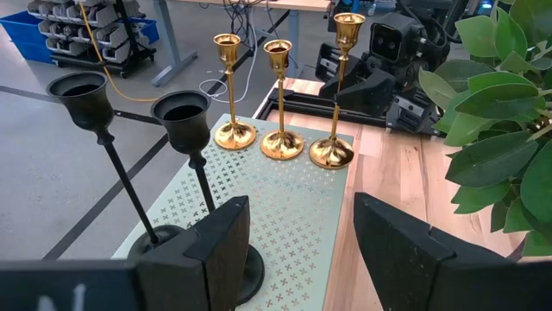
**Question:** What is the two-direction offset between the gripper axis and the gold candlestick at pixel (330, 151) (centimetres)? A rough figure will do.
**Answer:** right 6 centimetres, down 7 centimetres

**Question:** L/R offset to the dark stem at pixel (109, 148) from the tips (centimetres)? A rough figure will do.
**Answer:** left 13 centimetres

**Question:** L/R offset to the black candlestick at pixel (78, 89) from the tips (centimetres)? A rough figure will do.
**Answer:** left 13 centimetres

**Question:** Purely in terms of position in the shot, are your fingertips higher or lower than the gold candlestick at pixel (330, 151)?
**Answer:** lower

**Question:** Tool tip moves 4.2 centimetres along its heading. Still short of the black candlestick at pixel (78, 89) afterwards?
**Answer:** yes

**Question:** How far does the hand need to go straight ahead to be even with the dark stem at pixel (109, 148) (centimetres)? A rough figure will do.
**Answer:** roughly 9 centimetres

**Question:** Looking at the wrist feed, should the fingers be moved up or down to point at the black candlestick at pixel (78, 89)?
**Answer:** up

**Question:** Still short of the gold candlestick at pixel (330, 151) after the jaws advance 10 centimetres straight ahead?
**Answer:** yes

